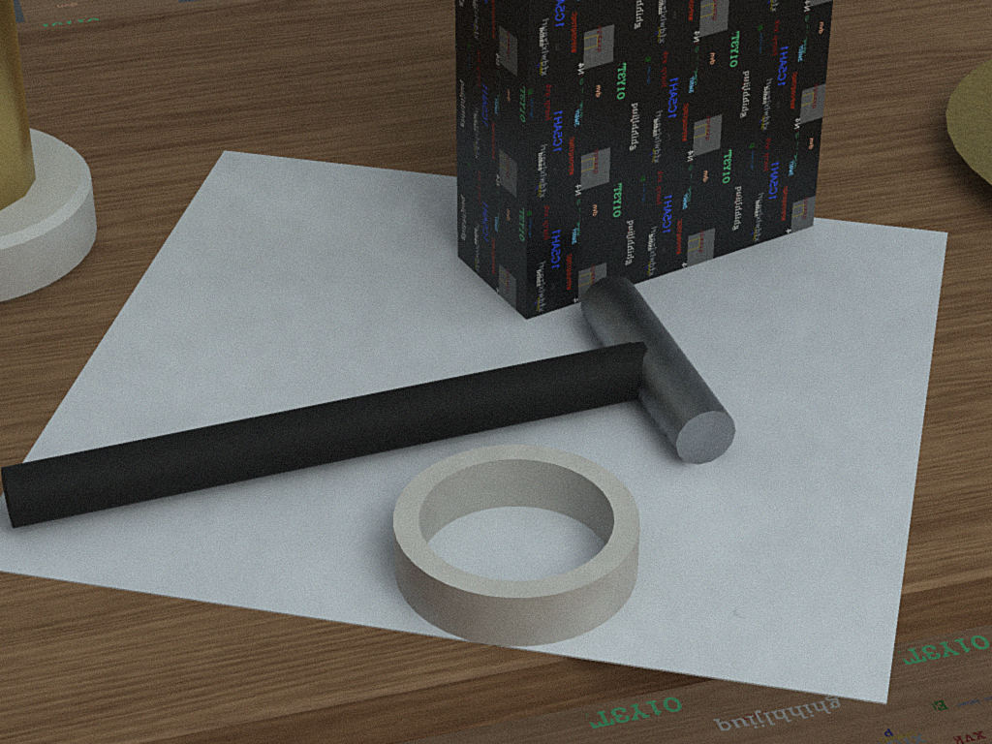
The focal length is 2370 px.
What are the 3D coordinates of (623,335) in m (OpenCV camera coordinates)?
(0.055, -0.016, 1.026)

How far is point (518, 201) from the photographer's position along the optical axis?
3.434ft

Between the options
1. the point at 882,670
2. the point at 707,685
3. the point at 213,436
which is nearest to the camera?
the point at 882,670

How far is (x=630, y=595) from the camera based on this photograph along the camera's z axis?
91.6cm

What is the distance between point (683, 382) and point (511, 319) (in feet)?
0.380

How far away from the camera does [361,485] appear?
0.975m

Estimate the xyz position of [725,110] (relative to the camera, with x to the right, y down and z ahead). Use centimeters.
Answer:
(10.4, -11.8, 107.4)

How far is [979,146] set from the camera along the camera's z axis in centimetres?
117.9

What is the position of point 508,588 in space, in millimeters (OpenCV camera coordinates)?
(5, 81, 884)

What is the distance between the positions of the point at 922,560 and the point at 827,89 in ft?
1.294

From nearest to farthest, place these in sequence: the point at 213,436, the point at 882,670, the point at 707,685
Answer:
the point at 882,670 → the point at 213,436 → the point at 707,685

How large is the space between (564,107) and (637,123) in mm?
43

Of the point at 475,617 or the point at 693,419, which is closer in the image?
the point at 475,617

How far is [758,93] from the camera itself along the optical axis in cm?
107.9

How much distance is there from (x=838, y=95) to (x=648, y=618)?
44.1 centimetres

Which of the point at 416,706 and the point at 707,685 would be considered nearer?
the point at 416,706

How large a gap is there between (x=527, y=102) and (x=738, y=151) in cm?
12.7

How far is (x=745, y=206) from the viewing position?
1112mm

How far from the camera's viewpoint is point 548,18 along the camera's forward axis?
0.995 m

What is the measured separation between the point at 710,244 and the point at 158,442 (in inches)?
11.70

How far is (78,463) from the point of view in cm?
94.5

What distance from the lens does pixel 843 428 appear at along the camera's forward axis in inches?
39.67
